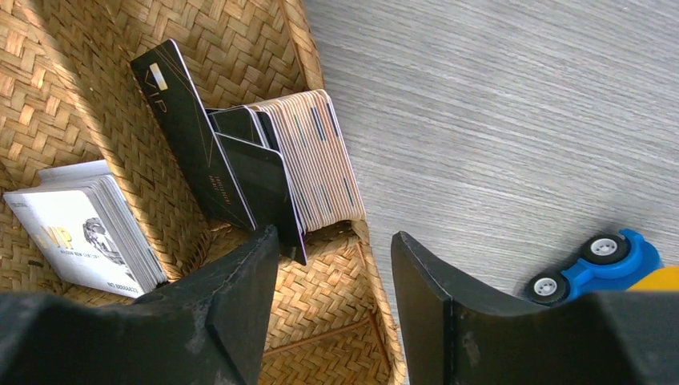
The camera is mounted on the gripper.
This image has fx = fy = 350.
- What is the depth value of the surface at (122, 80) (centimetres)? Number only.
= 14.5
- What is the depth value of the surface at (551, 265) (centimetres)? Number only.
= 25.7
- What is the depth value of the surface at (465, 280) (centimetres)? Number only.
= 8.8
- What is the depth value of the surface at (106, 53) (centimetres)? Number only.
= 14.1
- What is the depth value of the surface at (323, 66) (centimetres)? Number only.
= 18.5
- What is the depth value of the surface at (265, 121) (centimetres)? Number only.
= 11.8
